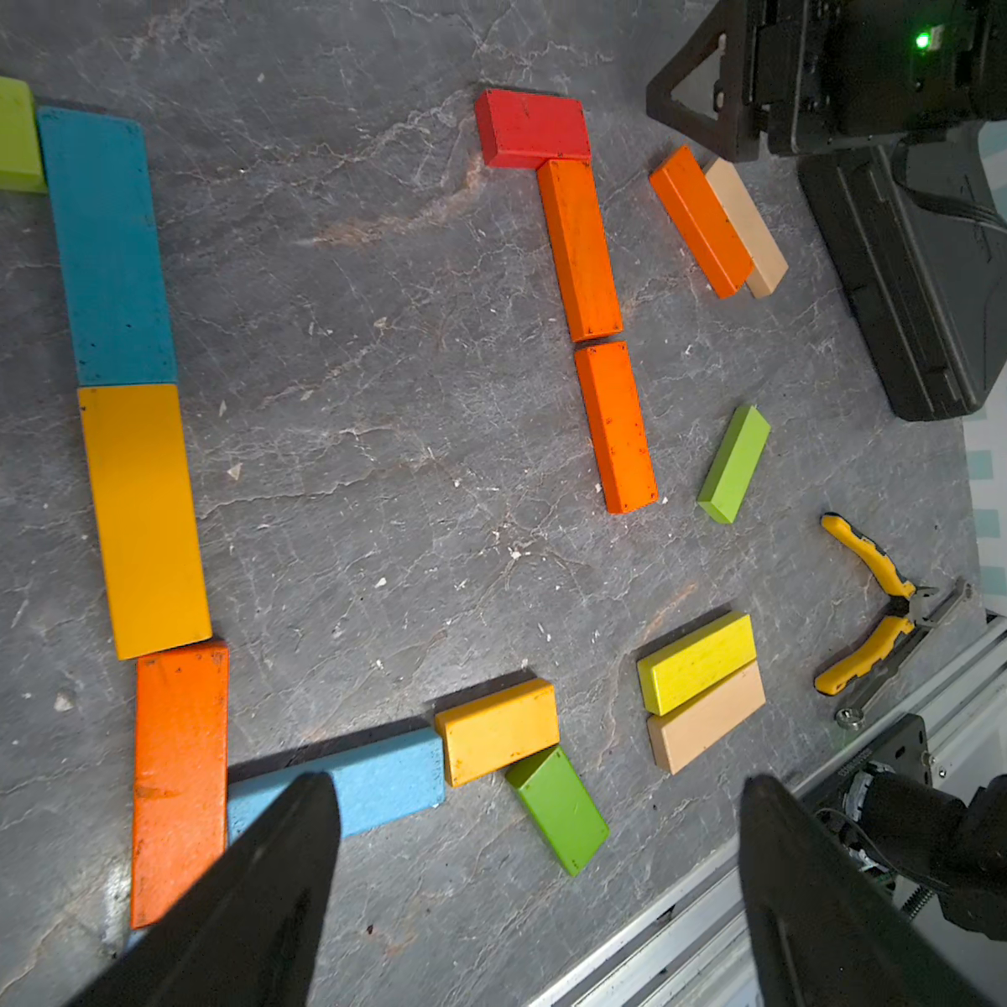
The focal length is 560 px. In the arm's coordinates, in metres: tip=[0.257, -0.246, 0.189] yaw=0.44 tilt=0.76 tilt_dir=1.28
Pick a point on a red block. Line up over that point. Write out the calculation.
Red block: at (529, 127)
Going straight down, the gripper lands at: (319, 639)
Gap right in the picture ≈ 0.095 m
Gap up in the picture ≈ 0.239 m
Picture right, in the arm's axes = (cos(yaw), sin(yaw)) = (cos(0.44), sin(0.44)) = (0.905, 0.426)
Picture up, in the arm's axes = (-sin(yaw), cos(yaw)) = (-0.426, 0.905)
Move = gap right · picture right + gap up · picture up = 0.095 · (0.905, 0.426) + 0.239 · (-0.426, 0.905) = (-0.016, 0.257) m
New position = tip + move = (0.257, -0.246) + (-0.016, 0.257) = (0.241, 0.011) m
Length of the move = √((-0.016)² + 0.257²) = 0.257 m
Lined up before the move (within 0.02 m)? 0.257 ≥ 0.02, so no
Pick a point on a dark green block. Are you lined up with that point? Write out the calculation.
Dark green block: at (552, 791)
Going straight down, the gripper lands at: (319, 639)
Gap right in the picture ≈ 0.111 m
Gap up in the picture ≈ -0.079 m
Picture right, in the arm's axes = (cos(yaw), sin(yaw)) = (cos(0.44), sin(0.44)) = (0.905, 0.426)
Picture up, in the arm's axes = (-sin(yaw), cos(yaw)) = (-0.426, 0.905)
Move = gap right · picture right + gap up · picture up = 0.111 · (0.905, 0.426) + (-0.079) · (-0.426, 0.905) = (0.134, -0.024) m
New position = tip + move = (0.257, -0.246) + (0.134, -0.024) = (0.391, -0.270) m
Length of the move = √(0.134² + (-0.024)²) = 0.136 m
Lined up (within 0.02 m)? 0.136 ≥ 0.02, so no
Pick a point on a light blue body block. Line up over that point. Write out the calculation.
Light blue body block: at (93, 148)
Going straight down, the gripper lands at: (319, 639)
Gap right in the picture ≈ -0.083 m
Gap up in the picture ≈ 0.169 m
Picture right, in the arm's axes = (cos(yaw), sin(yaw)) = (cos(0.44), sin(0.44)) = (0.905, 0.426)
Picture up, in the arm's axes = (-sin(yaw), cos(yaw)) = (-0.426, 0.905)
Move = gap right · picture right + gap up · picture up = -0.083 · (0.905, 0.426) + 0.169 · (-0.426, 0.905) = (-0.147, 0.118) m
New position = tip + move = (0.257, -0.246) + (-0.147, 0.118) = (0.110, -0.128) m
Length of the move = √((-0.147)² + 0.118²) = 0.189 m
Lined up before the move (within 0.02 m)? 0.189 ≥ 0.02, so no
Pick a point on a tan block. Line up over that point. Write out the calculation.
Tan block: at (725, 183)
Going straight down, the gripper lands at: (319, 639)
Gap right in the picture ≈ 0.247 m
Gap up in the picture ≈ 0.259 m
Picture right, in the arm's axes = (cos(yaw), sin(yaw)) = (cos(0.44), sin(0.44)) = (0.905, 0.426)
Picture up, in the arm's axes = (-sin(yaw), cos(yaw)) = (-0.426, 0.905)
Move = gap right · picture right + gap up · picture up = 0.247 · (0.905, 0.426) + 0.259 · (-0.426, 0.905) = (0.113, 0.340) m
New position = tip + move = (0.257, -0.246) + (0.113, 0.340) = (0.370, 0.094) m
Length of the move = √(0.113² + 0.340²) = 0.358 m
Lined up before the move (within 0.02 m)? 0.358 ≥ 0.02, so no
